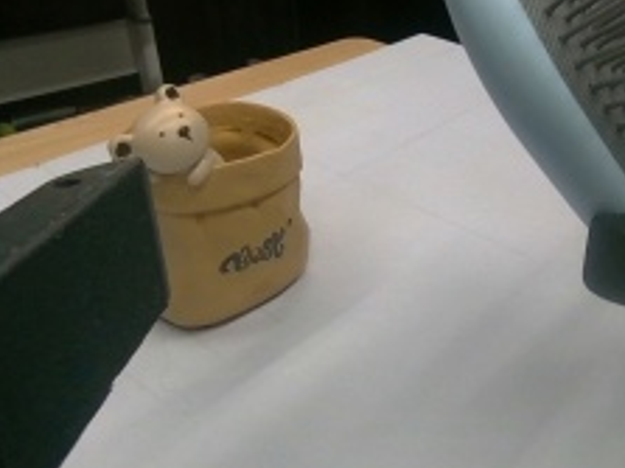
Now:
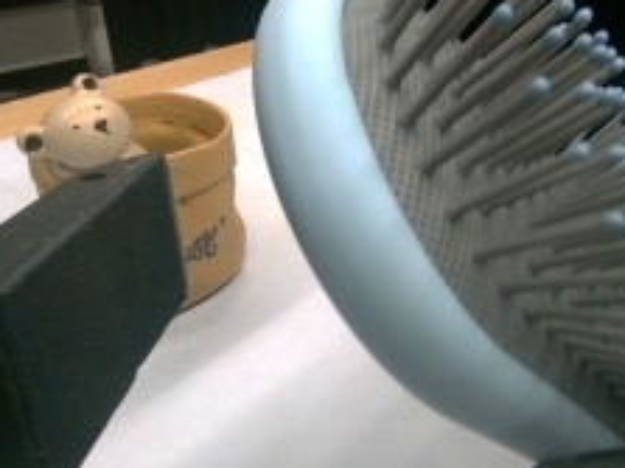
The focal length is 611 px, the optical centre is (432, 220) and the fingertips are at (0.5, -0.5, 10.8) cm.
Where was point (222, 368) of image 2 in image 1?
[291, 363]
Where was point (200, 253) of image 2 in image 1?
[269, 253]
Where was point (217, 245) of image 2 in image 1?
[284, 246]
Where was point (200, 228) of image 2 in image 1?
[269, 229]
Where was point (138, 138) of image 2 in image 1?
[214, 145]
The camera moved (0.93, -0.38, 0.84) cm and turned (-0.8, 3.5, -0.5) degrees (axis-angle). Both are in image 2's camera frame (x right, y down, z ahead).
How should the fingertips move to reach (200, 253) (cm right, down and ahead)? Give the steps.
Match in image 1: (269, 253)
Lens distortion: small
With the camera's turn undone = (269, 253) rotated by (0.8, -3.5, 0.5) degrees = (228, 243)
Shift in x = 228 - 200 = 28 px
Pixels from centre = 228 - 432 = -204 px
Depth = (focal length · move right - pixels from centre · move ahead) / shift = (611 · 0.93 - (-204) · 0.84) / 28 = (568.23 - (-171.36)) / 28 = 739.59 / 28 = 26.4 cm
Right of the camera = (x - centre x) · depth / focal length = (200 - 432) · 26.4 / 611 = -10.0 cm
Down from the camera = (y - centre y) · depth / focal length = (253 - 220) · 26.4 / 611 = 1.4 cm
From the fingertips = (right, down, depth) - fingertips = (-10.0, 1.4, 26.4) - (0.5, -0.5, 10.8) = (-10.5, 1.9, 15.6) cm
Between the fingers? no
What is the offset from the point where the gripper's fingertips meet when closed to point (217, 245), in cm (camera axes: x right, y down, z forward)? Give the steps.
Match in image 1: (284, 246)
Lens distortion: small
With the camera's turn undone = (284, 246) rotated by (0.8, -3.5, 0.5) degrees = (244, 236)
Shift in x = 244 - 217 = 27 px
Pixels from centre = 244 - 432 = -188 px
Depth = (focal length · move right - pixels from centre · move ahead) / shift = (611 · 0.93 - (-188) · 0.84) / 27 = (568.23 - (-157.92)) / 27 = 726.15 / 27 = 26.9 cm
Right of the camera = (x - centre x) · depth / focal length = (217 - 432) · 26.9 / 611 = -9.5 cm
Down from the camera = (y - centre y) · depth / focal length = (245 - 220) · 26.9 / 611 = 1.1 cm
From the fingertips = (right, down, depth) - fingertips = (-9.5, 1.1, 26.9) - (0.5, -0.5, 10.8) = (-10.0, 1.6, 16.1) cm
Between the fingers? no
